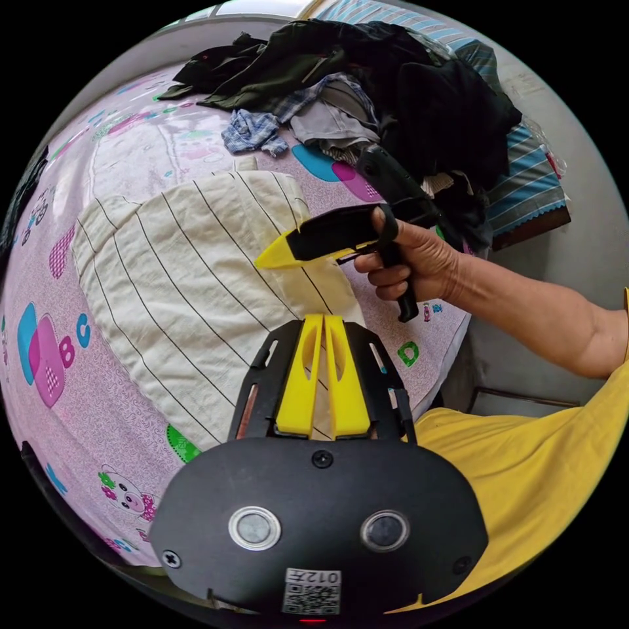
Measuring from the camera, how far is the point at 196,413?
0.357 ft

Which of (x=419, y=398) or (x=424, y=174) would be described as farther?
(x=424, y=174)

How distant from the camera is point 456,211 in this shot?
0.41 metres

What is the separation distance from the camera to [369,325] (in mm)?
252

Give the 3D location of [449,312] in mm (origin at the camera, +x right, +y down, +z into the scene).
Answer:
(297, -18, 348)

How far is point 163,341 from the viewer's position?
0.11 meters

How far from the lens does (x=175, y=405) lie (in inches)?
4.10

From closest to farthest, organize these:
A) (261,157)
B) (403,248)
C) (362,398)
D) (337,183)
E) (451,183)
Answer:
(362,398)
(403,248)
(261,157)
(337,183)
(451,183)

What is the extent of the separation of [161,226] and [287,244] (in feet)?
0.39

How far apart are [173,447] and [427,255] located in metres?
0.31

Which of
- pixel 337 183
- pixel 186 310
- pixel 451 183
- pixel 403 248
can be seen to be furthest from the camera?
pixel 451 183

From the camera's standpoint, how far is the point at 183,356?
11.2 centimetres

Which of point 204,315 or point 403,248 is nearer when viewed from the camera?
point 204,315

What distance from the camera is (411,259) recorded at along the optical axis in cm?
16.0

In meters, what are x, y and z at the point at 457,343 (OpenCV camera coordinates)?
(0.328, 0.055, 0.353)

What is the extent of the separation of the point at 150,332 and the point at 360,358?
0.15 meters

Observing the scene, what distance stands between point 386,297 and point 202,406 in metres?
0.20

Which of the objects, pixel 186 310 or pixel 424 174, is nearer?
pixel 186 310

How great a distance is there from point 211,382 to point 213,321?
4.5 cm

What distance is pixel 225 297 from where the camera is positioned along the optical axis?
0.13 m

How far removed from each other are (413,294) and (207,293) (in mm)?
199

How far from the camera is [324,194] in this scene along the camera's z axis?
0.26 m

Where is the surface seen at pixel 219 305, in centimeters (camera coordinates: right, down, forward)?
(-7.3, -1.1, 12.9)
